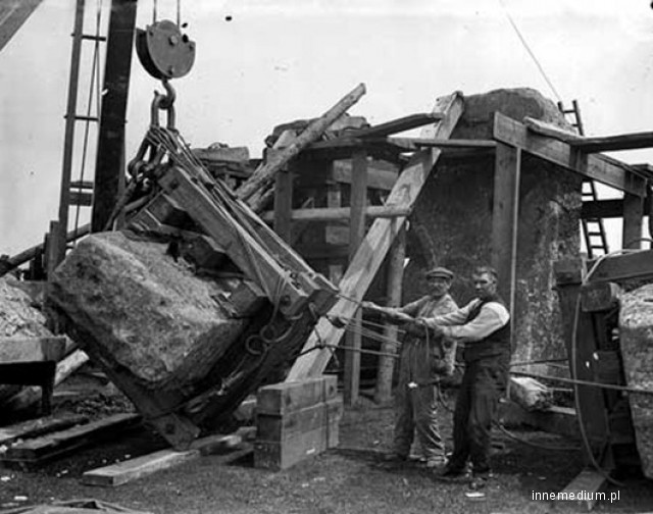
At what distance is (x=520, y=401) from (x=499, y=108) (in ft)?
13.5

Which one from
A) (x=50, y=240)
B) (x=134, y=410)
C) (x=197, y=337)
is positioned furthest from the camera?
(x=50, y=240)

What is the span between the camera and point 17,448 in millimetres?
6480

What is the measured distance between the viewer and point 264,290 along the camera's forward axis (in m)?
6.31

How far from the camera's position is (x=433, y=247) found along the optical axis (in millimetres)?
10727

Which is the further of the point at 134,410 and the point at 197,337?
the point at 134,410

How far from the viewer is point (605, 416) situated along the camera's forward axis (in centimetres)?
618

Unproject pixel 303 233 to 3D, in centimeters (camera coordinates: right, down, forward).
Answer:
(-29, -31, 1084)

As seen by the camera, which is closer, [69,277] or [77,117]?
[69,277]

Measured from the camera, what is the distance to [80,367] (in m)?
10.1

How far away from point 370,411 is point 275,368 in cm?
211

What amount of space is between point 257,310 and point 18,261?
7568mm

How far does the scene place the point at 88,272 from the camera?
6148mm

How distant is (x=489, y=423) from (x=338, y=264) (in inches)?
189

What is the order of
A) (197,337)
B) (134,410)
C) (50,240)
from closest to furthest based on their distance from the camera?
(197,337) < (134,410) < (50,240)

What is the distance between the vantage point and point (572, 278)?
6.30 m

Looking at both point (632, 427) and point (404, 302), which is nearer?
point (632, 427)

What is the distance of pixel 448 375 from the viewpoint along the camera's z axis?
6.79 meters

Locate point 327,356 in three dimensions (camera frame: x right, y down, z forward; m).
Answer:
(0.00, 0.91, 7.82)

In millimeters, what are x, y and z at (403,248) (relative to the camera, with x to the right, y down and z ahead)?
(881, -99, 9727)

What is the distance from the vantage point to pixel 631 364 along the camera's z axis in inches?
223

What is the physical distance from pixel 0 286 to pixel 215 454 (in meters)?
2.74

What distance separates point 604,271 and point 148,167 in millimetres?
3552
